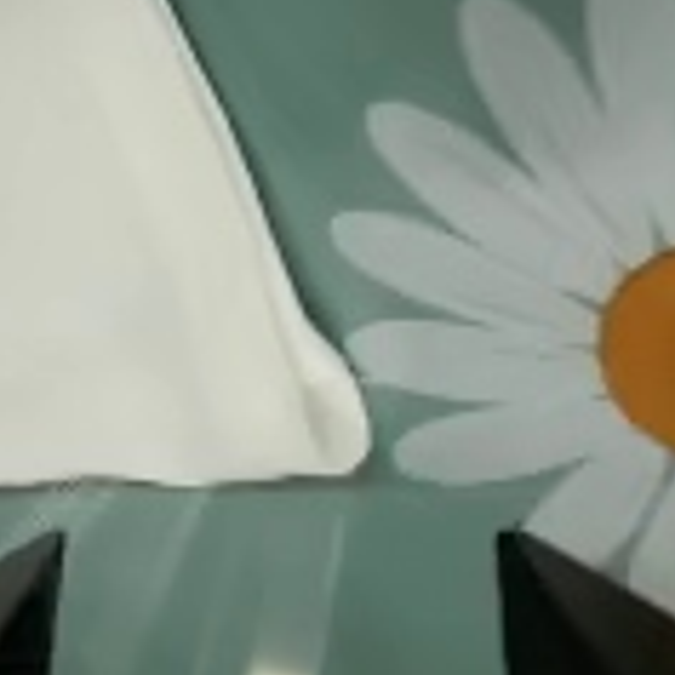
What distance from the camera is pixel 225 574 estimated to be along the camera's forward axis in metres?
0.262

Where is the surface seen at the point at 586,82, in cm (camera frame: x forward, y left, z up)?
(17.8, -3.3, 3.4)

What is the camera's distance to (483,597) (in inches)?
9.45

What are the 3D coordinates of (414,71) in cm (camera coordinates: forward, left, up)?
(18.7, -1.1, 3.8)

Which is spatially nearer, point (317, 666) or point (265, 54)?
point (265, 54)

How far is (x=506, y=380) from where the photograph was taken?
0.210 m

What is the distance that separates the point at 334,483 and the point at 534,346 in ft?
0.169

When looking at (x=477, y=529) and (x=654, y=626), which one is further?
(x=477, y=529)

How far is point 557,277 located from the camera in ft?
0.642

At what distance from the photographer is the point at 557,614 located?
6.66 inches

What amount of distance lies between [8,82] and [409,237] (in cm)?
7.2

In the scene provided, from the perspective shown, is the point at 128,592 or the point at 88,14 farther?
the point at 128,592

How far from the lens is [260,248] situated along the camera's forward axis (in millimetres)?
211

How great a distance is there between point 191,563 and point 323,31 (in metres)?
0.121

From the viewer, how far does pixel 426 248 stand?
0.202 metres

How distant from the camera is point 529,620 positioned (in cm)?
18.3

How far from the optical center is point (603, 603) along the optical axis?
0.168m

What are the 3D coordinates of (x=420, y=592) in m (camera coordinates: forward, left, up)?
(0.244, -0.015, -0.047)

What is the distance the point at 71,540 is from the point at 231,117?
11.5 cm

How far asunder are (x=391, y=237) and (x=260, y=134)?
0.026m

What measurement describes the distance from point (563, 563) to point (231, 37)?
90mm
